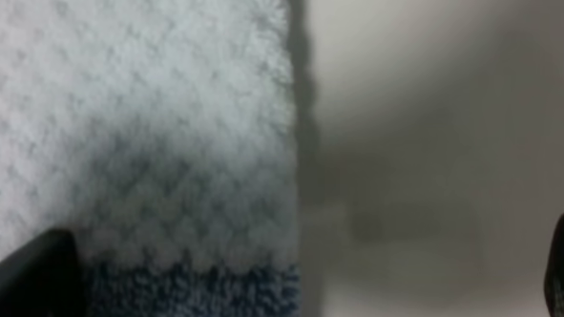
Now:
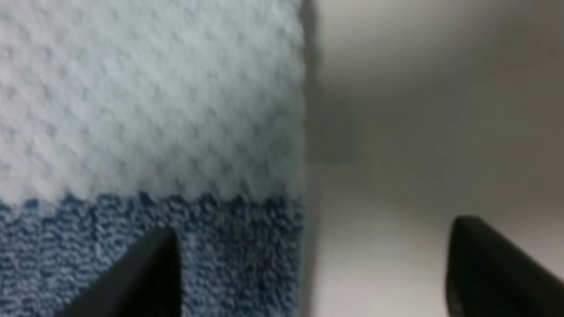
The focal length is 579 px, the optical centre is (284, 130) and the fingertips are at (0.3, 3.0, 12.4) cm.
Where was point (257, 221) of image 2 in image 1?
[238, 298]
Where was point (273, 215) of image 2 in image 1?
[254, 291]
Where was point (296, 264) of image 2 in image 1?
out of view
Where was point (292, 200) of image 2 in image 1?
[280, 273]
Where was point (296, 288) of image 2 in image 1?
out of view
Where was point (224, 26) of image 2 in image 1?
[195, 62]
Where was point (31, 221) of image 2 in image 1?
out of view
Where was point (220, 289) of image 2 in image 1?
out of view
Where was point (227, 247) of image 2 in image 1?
out of view
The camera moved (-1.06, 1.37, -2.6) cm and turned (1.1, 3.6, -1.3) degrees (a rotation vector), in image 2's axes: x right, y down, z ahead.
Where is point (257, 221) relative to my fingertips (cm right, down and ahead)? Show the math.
In image 1: (238, 298)
Lens distortion: small
With the camera's turn undone = (238, 298) rotated by (-1.1, -3.6, 1.3) degrees = (197, 310)
Shift in y = 310 − 221 = 89 px
Pixels from centre = 310 − 130 = 180 px
Depth = (focal length × move down − pixels from centre × move ahead) ÷ shift = (579 × 1.37 − 180 × (-2.6)) ÷ 89 = (793.23 − (-468)) ÷ 89 = 1261.23 ÷ 89 = 14.2 cm
Right of the camera = (x − centre x) × depth ÷ focal length = (257 − 284) × 14.2 ÷ 579 = -0.7 cm
Down from the camera = (y − centre y) × depth ÷ focal length = (221 − 130) × 14.2 ÷ 579 = 2.2 cm
Offset = (right, down, depth) − fingertips = (-0.7, 2.2, 14.2) − (0.3, 3.0, 12.4) = (-1.0, -0.8, 1.8) cm
Is that point where the fingertips would close? no
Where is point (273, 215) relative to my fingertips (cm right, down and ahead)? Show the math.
In image 1: (254, 291)
Lens distortion: small
With the camera's turn undone = (254, 291) rotated by (-1.1, -3.6, 1.3) degrees = (213, 303)
Shift in y = 303 − 215 = 88 px
Pixels from centre = 303 − 130 = 173 px
Depth = (focal length × move down − pixels from centre × move ahead) ÷ shift = (579 × 1.37 − 173 × (-2.6)) ÷ 88 = (793.23 − (-449.8)) ÷ 88 = 1243.03 ÷ 88 = 14.1 cm
Right of the camera = (x − centre x) × depth ÷ focal length = (273 − 284) × 14.1 ÷ 579 = -0.3 cm
Down from the camera = (y − centre y) × depth ÷ focal length = (215 − 130) × 14.1 ÷ 579 = 2.1 cm
Offset = (right, down, depth) − fingertips = (-0.3, 2.1, 14.1) − (0.3, 3.0, 12.4) = (-0.6, -0.9, 1.7) cm
Is that point where the fingertips would close? no
